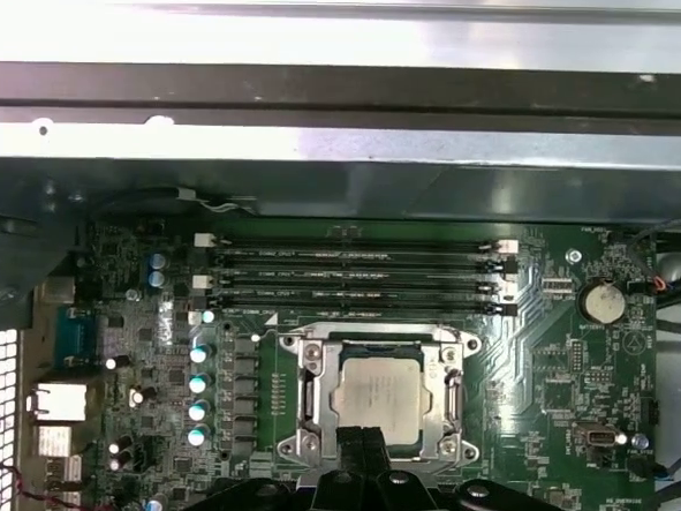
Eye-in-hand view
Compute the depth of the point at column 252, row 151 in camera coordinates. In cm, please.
Close to 8.8 centimeters.
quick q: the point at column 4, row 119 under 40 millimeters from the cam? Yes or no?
No.
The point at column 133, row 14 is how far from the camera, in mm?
265 millimeters.
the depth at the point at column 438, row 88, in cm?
Looks like 8.7 centimeters.
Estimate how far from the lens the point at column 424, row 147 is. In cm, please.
Around 8.8 centimeters.
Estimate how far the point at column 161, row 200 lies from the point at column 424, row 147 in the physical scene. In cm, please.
14.0 centimeters or so.
